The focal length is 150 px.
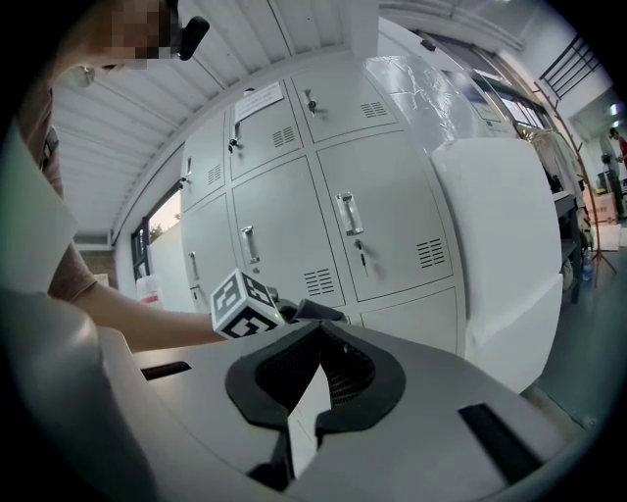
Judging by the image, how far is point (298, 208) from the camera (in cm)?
37.8

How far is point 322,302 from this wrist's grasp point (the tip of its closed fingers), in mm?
271

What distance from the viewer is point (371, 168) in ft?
1.109

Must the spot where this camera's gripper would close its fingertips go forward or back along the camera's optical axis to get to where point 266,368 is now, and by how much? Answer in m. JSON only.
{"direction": "back", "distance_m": 0.051}

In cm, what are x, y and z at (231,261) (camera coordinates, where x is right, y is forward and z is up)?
(-27.0, 42.4, -3.8)

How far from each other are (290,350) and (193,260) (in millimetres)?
607

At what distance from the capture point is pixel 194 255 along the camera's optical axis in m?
0.465

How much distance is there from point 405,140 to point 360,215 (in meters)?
0.257

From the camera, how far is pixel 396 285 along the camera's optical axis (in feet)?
1.070

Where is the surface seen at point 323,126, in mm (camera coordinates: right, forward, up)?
(17, 364, 361)

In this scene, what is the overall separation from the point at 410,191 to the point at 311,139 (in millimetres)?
309

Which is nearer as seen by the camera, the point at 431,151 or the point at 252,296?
the point at 252,296

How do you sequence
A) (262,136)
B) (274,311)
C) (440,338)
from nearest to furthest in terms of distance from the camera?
1. (274,311)
2. (440,338)
3. (262,136)

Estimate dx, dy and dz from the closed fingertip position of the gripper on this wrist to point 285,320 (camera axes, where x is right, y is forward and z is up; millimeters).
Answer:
(-48, 129, -68)

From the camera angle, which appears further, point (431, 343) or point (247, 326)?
point (431, 343)

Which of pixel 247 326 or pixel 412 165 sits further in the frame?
pixel 412 165

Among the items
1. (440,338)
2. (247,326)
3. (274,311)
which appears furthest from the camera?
(440,338)

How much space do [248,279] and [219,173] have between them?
477 mm

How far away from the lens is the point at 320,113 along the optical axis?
36.5 cm

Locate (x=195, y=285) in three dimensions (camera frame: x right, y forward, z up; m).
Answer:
(-0.473, 0.467, -0.141)

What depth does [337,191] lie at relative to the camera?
0.357m

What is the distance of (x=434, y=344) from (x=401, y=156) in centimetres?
51.1

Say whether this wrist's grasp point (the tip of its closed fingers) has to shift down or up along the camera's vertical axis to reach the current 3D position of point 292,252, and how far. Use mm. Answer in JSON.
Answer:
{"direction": "up", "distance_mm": 45}

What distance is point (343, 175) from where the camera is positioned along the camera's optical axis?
1.159ft

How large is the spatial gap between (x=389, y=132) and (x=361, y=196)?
21.5 cm

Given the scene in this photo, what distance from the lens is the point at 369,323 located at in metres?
0.338

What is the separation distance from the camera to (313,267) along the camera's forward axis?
0.369 metres
